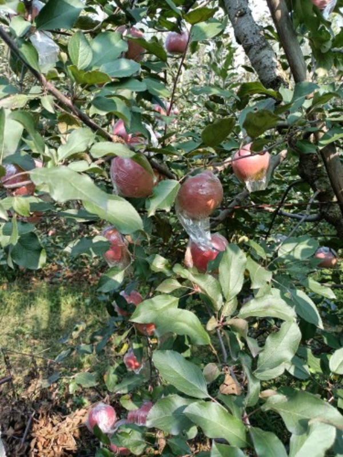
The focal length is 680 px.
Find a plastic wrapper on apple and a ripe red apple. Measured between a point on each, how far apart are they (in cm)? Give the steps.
Plastic wrapper on apple: at (251, 168), depth: about 134.9 cm
Ripe red apple: at (199, 195), depth: about 123.3 cm
Offset in the image plane: about 12.4 cm
Depth offset = 134.9 - 123.3 = 11.6 cm
Total distance = sqrt(offset in the image plane^2 + depth offset^2) = sqrt(12.4^2 + 11.6^2) = 17.0 cm
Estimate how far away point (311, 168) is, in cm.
159.8
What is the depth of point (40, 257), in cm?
119.5
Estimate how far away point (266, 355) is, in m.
1.073
